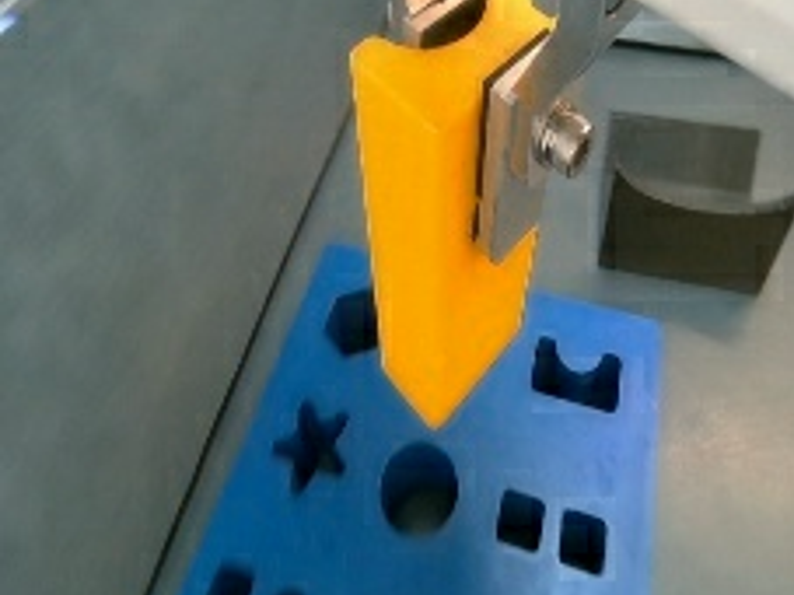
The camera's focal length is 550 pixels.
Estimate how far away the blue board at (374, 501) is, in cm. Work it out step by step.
Physical size ≈ 23.4 cm
Edges: (223, 494), (653, 514)
Size in the image = √((653 − 223)² + (514 − 494)²) = 430 px
Depth = focal length × physical size / size in the image = 550 × 23.4 / 430 = 29.9 cm
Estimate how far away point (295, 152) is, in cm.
47.4
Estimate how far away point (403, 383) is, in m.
0.19
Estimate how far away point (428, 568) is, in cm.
28.0
